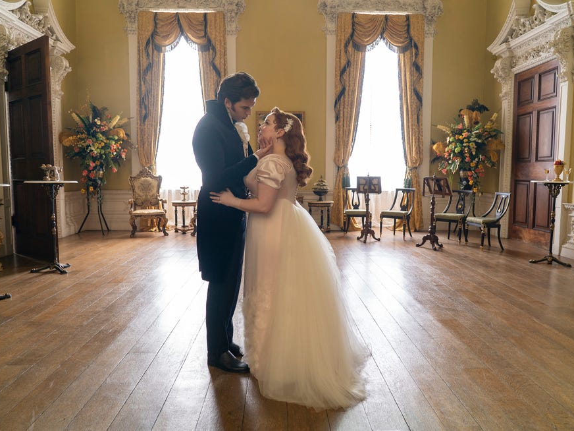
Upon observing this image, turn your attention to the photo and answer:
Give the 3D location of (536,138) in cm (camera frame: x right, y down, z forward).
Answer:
(394, -122, 762)

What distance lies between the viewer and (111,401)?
235cm

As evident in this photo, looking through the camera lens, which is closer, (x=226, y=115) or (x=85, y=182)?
(x=226, y=115)

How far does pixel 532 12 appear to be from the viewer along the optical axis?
759 centimetres

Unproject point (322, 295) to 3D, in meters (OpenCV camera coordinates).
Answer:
(0.18, 0.41, 2.47)

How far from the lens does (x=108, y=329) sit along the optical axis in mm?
3447

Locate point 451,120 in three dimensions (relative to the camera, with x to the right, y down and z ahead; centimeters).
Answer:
(321, -184, 938)

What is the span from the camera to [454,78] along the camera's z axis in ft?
30.6

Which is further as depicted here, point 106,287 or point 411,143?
point 411,143

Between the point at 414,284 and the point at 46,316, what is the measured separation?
3.41 metres

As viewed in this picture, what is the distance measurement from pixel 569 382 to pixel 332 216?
22.3ft

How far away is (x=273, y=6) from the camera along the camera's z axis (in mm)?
9005

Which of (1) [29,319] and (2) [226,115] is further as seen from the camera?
(1) [29,319]

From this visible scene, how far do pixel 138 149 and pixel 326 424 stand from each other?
26.1 feet

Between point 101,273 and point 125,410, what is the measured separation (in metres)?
3.39

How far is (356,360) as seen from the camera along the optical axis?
2674 millimetres

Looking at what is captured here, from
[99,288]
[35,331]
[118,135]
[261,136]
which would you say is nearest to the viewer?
[261,136]

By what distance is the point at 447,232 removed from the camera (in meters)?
9.18

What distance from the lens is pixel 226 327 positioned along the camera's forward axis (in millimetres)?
2879

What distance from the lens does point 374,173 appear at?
9.51 meters

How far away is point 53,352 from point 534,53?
7731 mm

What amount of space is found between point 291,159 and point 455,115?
7.72 meters

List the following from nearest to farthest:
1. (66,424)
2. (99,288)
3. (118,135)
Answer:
(66,424) < (99,288) < (118,135)
